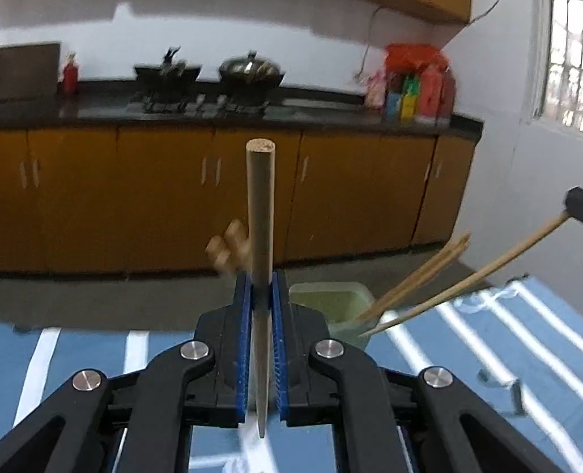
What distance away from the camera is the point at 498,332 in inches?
21.76

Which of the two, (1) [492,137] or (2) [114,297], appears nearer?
(2) [114,297]

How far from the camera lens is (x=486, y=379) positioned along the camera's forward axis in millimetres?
448

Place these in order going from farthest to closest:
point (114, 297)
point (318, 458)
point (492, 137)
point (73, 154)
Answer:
point (492, 137)
point (114, 297)
point (73, 154)
point (318, 458)

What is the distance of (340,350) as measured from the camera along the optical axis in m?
0.082

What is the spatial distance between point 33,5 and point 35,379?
6.114 ft

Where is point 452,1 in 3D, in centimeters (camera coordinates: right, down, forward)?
(100.7, -134.8, 158.0)

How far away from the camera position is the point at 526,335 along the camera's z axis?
54.4 centimetres

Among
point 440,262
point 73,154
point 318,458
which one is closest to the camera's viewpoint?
point 440,262

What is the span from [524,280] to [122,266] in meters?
1.504

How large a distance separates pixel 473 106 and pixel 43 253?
2453 mm

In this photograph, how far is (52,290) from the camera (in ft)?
4.267

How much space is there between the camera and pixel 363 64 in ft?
6.431

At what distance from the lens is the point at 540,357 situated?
487 millimetres

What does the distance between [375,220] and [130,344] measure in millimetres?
1562

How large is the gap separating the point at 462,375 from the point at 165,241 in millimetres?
1289

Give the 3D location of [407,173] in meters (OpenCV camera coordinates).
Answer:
(0.615, -0.315, 1.753)

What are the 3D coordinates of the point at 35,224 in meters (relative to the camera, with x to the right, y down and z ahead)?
(-1.066, -0.017, 1.184)

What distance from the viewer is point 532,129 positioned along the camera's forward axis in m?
1.490

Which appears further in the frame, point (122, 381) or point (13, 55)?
point (13, 55)

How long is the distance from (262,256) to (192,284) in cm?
153.9

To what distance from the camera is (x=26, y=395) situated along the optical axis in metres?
0.298

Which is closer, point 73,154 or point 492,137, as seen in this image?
point 73,154
